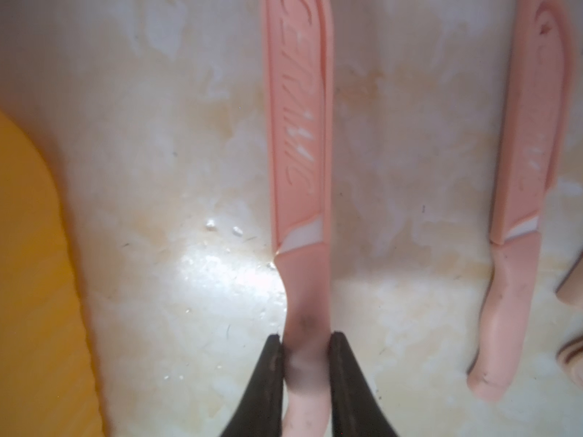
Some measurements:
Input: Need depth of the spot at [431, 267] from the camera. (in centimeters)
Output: 11.3 cm
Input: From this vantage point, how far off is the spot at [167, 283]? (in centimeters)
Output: 12.3 cm
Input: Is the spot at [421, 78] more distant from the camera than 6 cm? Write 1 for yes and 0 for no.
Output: 1
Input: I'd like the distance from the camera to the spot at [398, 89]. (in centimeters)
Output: 9.1 cm
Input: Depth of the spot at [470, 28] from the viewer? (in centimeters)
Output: 8.4 cm
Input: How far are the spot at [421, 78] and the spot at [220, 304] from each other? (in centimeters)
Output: 12.8 cm
